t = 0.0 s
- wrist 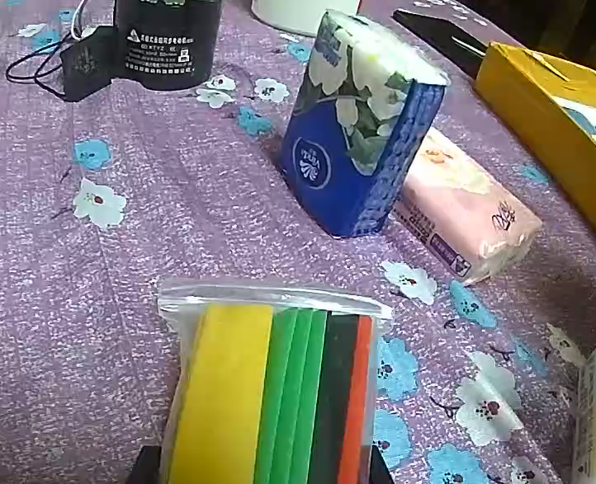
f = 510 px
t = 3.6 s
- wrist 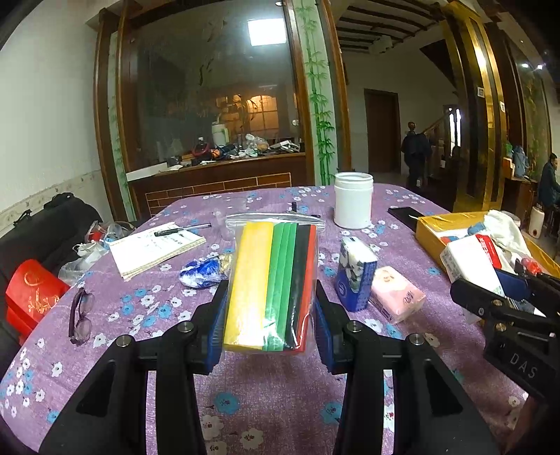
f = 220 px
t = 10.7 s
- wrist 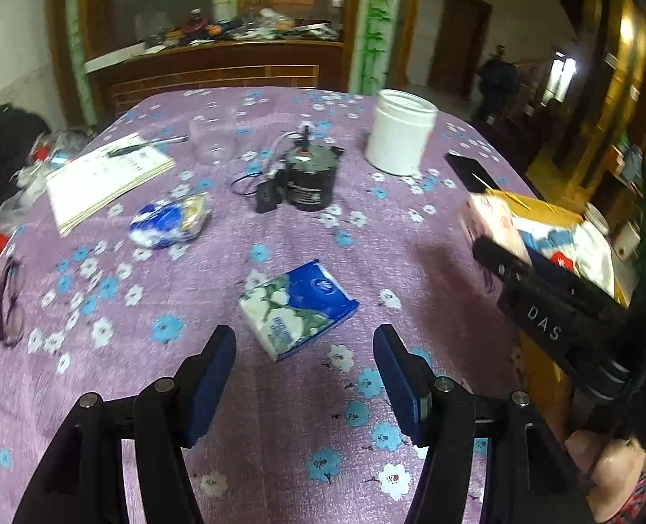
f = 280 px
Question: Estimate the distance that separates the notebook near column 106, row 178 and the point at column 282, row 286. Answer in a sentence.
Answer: distance from the notebook near column 106, row 178 to the point at column 282, row 286 is roughly 12.8 inches

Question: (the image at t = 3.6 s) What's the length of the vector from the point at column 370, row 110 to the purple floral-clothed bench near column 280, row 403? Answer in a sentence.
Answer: From the point at column 370, row 110 to the purple floral-clothed bench near column 280, row 403 it is 206.7 inches.

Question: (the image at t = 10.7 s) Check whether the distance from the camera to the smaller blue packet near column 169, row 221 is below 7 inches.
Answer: no

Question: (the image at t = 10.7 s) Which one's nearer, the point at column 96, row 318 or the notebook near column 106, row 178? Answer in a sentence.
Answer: Between the point at column 96, row 318 and the notebook near column 106, row 178, the one that comes first in depth is the point at column 96, row 318.

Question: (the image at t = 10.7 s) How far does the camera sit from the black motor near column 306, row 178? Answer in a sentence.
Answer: In camera coordinates, the black motor near column 306, row 178 has a depth of 10.5 inches.

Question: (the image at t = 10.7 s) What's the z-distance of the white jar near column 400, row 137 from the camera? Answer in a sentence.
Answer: Looking through the camera, the white jar near column 400, row 137 is about 13.0 inches away.

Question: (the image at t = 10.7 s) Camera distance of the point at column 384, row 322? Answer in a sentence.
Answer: The depth of the point at column 384, row 322 is 8.7 inches.

